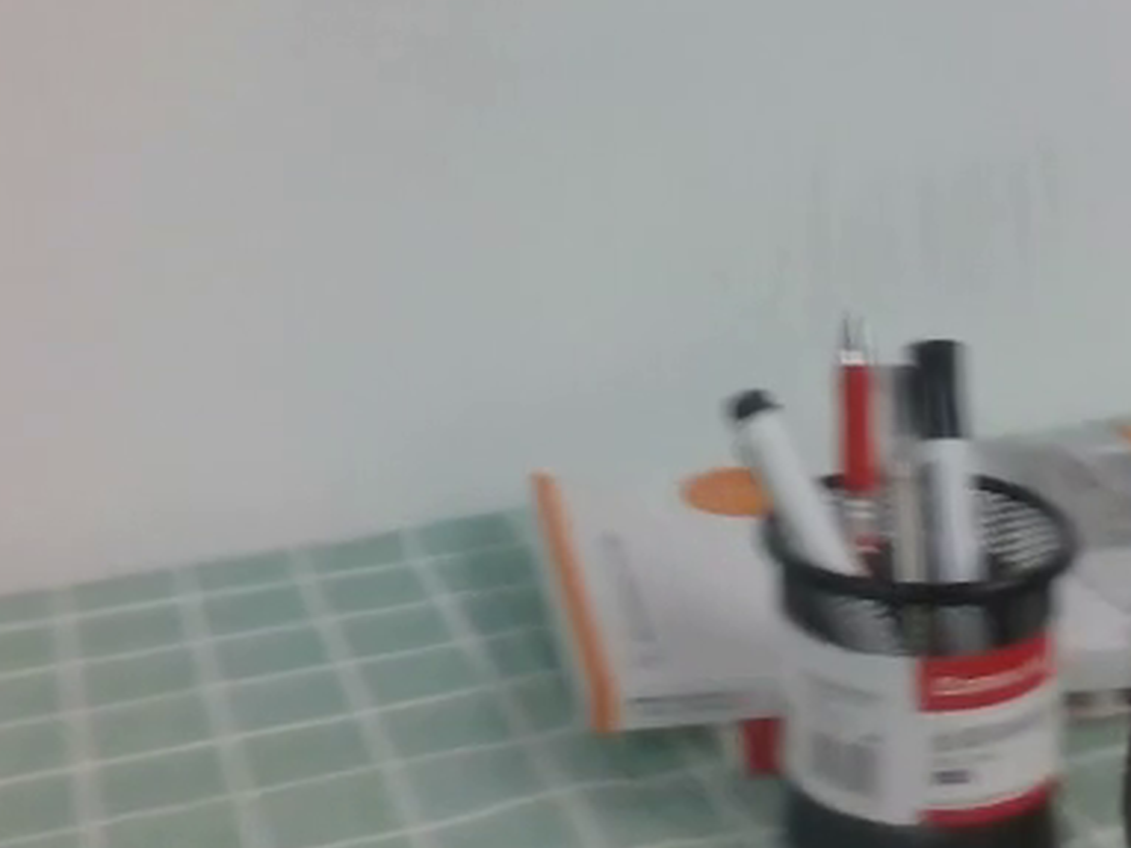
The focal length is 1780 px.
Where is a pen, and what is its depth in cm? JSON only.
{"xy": [792, 483], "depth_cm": 52.2}
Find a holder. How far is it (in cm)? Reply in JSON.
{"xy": [925, 725], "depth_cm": 49.6}
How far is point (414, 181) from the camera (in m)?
0.730
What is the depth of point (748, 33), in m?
0.751
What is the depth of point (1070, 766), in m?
0.108
